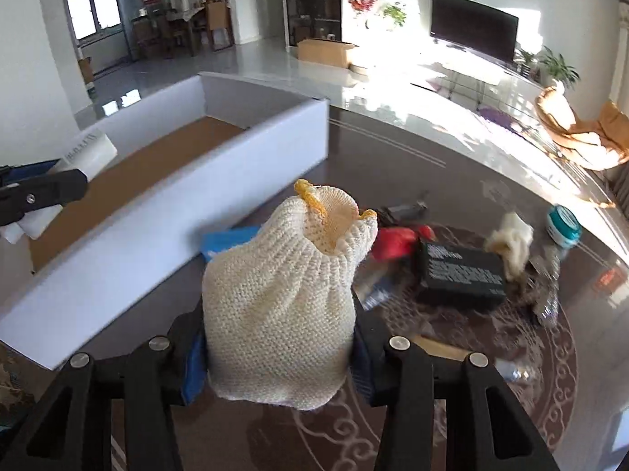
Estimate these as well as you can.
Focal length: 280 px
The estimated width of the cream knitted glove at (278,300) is 53 mm.
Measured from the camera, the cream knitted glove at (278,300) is 85 mm away.
